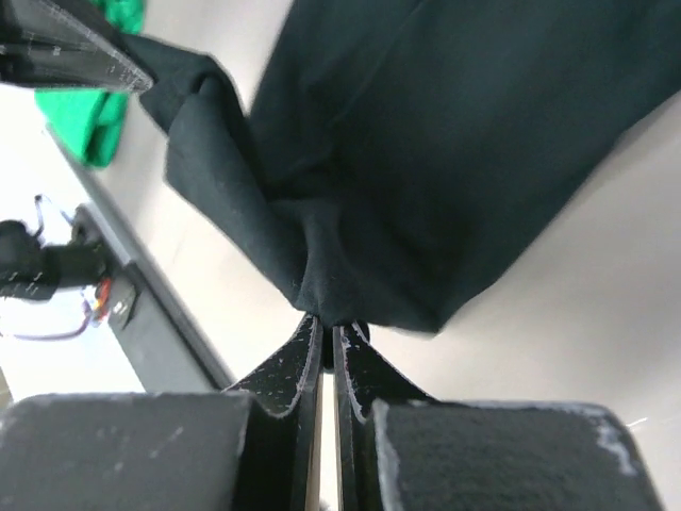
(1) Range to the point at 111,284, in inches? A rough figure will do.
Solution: About 22 inches
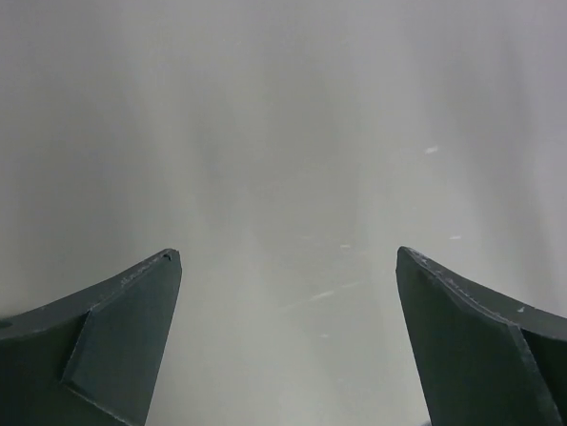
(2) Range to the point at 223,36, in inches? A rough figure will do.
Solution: About 14 inches
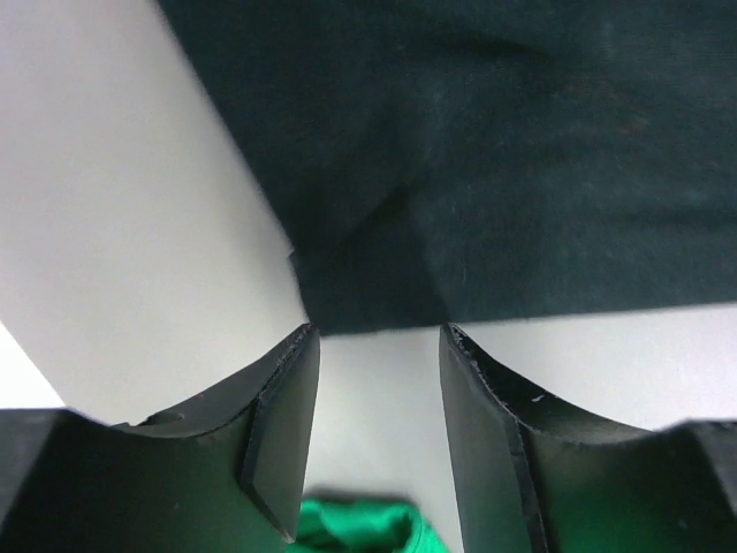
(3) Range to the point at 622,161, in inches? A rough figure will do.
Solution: About 5 inches
